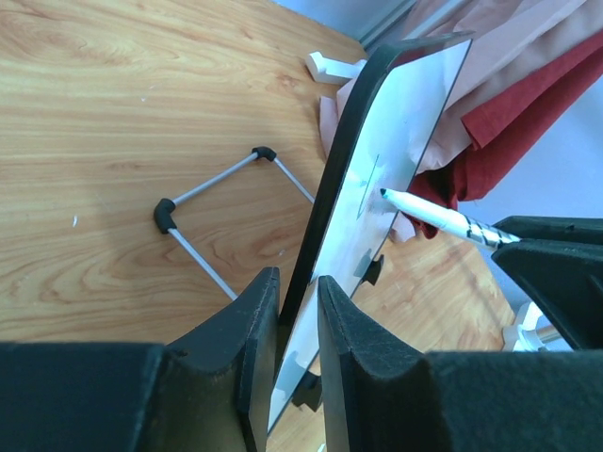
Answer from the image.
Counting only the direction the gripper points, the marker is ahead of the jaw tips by 32mm.
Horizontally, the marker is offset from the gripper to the right.
